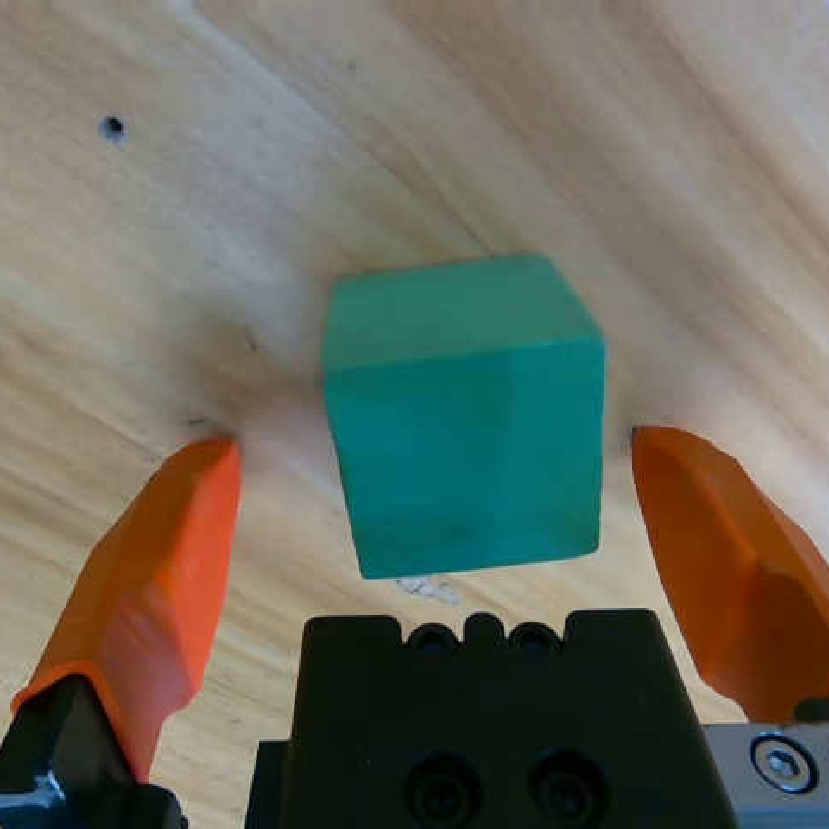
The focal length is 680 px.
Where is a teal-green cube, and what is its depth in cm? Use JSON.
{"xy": [463, 370], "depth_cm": 9.6}
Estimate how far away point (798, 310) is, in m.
0.136
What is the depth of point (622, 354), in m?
0.140
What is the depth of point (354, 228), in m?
0.126
